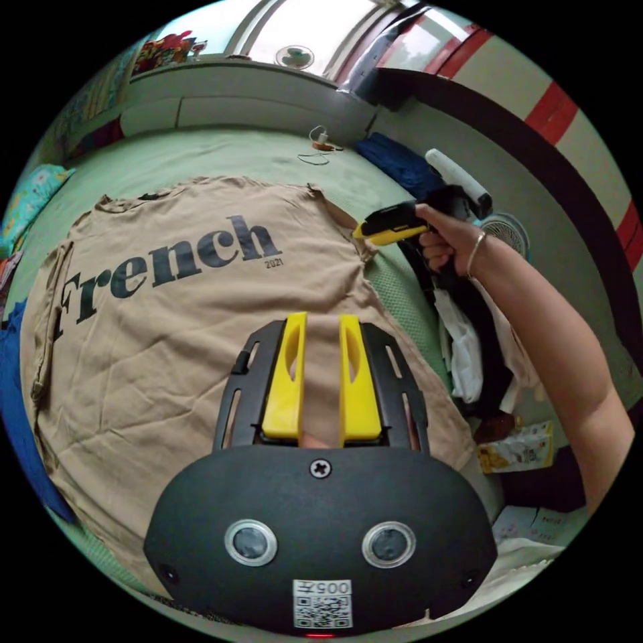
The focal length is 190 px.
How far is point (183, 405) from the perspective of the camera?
117mm

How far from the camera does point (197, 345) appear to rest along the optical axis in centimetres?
14.7

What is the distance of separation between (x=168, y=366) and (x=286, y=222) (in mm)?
251

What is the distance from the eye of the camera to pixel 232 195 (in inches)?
9.79

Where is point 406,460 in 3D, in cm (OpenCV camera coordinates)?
(2.6, 4.2, 4.6)

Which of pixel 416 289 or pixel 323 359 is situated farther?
pixel 416 289

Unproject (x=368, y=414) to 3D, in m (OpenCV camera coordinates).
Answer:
(0.017, 0.035, 0.067)

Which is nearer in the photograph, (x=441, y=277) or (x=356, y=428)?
(x=356, y=428)

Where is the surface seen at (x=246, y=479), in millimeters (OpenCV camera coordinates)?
(-23, 45, 41)

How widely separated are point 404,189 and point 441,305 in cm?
89.4

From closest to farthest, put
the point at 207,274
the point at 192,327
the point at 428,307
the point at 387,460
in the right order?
1. the point at 387,460
2. the point at 192,327
3. the point at 207,274
4. the point at 428,307

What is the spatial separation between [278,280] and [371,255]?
0.17 metres

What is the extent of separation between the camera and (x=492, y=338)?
0.18m

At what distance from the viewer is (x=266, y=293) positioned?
19.7cm

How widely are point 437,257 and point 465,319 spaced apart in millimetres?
98

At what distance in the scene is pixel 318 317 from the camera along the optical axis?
205 mm

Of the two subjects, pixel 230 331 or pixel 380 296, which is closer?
pixel 230 331

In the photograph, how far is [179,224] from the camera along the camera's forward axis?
18.5 centimetres

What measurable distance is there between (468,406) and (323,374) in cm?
24.3

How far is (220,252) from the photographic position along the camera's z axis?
19.9 cm

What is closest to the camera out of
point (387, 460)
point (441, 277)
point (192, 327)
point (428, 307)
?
point (387, 460)

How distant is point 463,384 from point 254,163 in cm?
67.4

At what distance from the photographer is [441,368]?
0.854 feet
